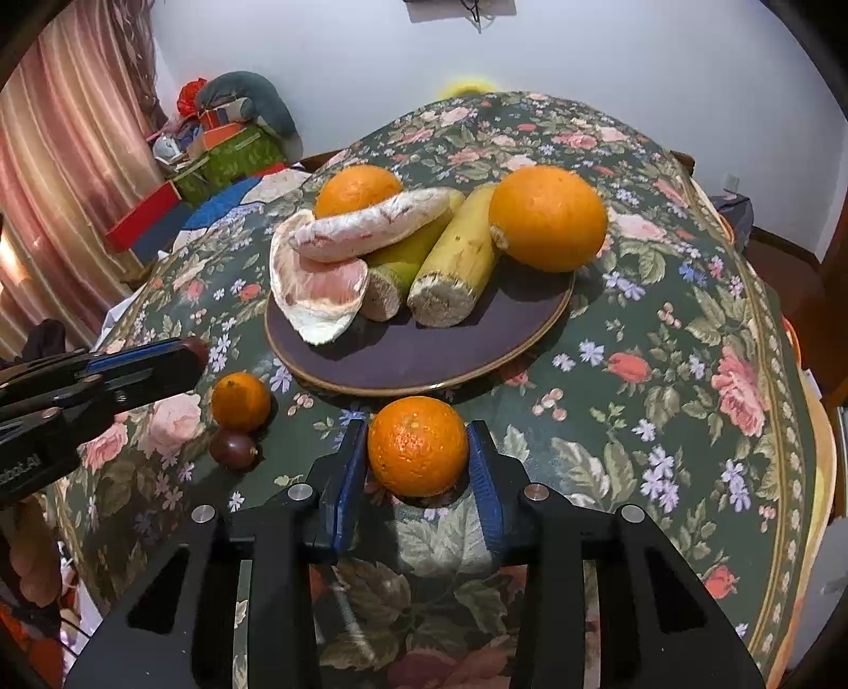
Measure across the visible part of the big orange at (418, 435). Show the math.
Physical size ≈ 3.5 cm
Endpoints: (418, 396), (418, 496)
Size in the image = 496 − 396 = 100 px
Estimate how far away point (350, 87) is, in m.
1.096
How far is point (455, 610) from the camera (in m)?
0.088
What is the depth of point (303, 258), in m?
0.180
